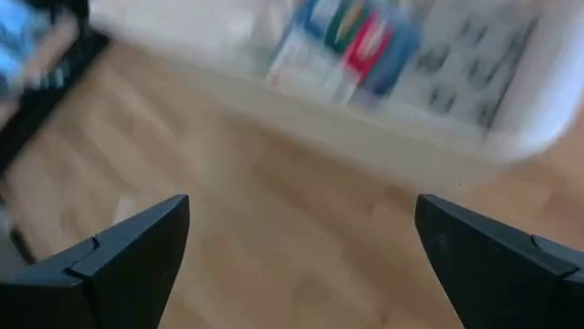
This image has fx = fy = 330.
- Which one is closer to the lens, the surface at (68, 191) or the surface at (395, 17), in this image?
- The surface at (395, 17) is nearer the lens.
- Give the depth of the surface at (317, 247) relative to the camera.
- Somewhere near 15 inches.
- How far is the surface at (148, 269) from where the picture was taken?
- Roughly 3 inches from the viewpoint.
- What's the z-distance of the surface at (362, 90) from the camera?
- Around 13 inches.
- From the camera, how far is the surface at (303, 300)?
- 14 inches.
